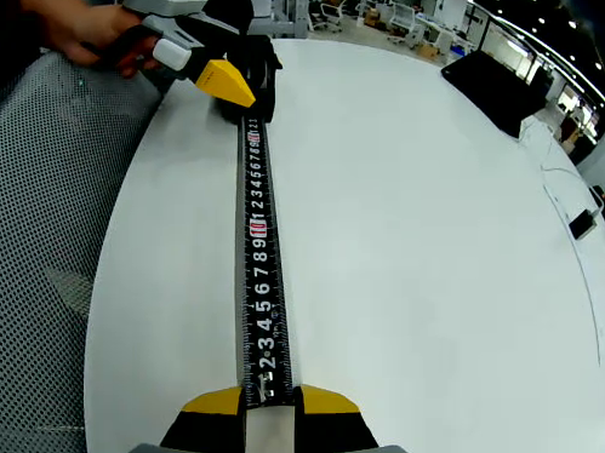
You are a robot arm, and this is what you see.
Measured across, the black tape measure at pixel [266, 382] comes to 0.025 m.
